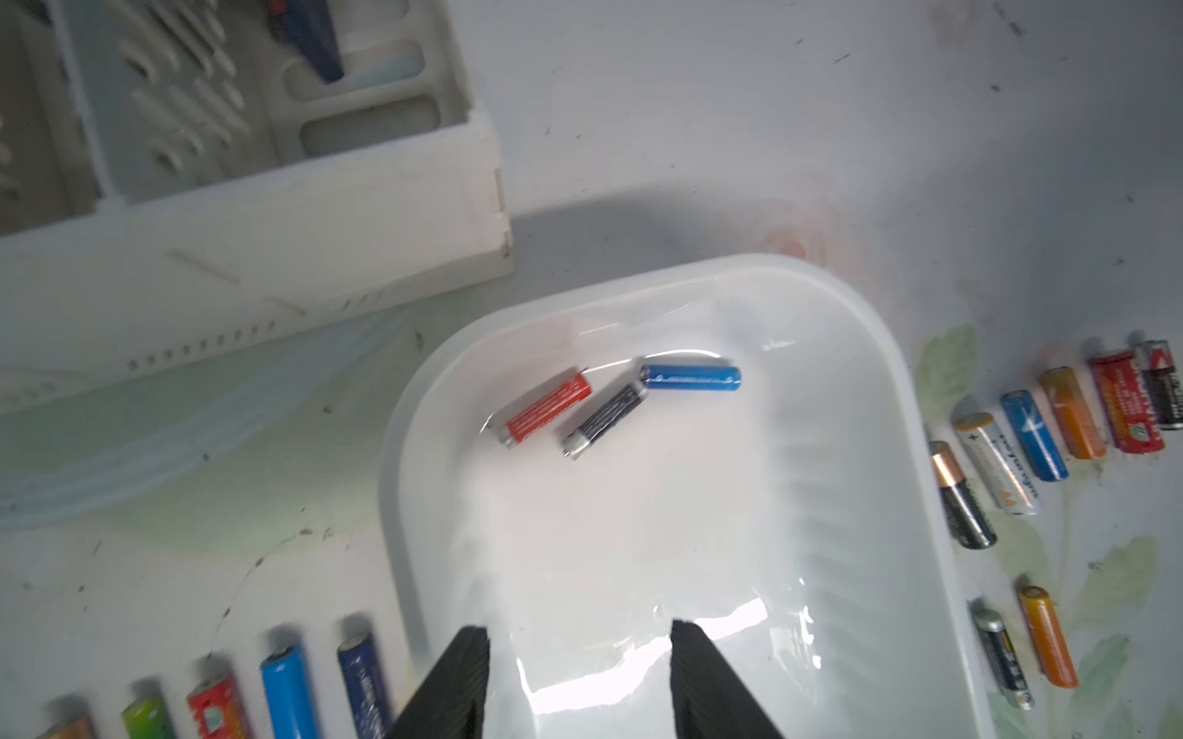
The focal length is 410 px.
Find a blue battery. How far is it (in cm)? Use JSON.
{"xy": [1020, 409], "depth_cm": 19.9}
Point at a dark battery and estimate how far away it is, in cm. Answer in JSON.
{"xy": [355, 653], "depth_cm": 16.1}
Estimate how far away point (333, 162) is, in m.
0.091
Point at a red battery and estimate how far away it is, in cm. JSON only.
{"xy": [215, 704], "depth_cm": 15.7}
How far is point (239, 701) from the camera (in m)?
0.167
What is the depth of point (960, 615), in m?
0.126
